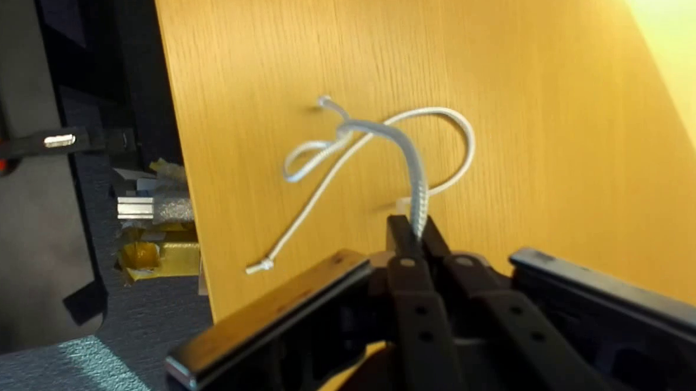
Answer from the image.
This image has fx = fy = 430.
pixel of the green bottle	not found
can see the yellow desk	true
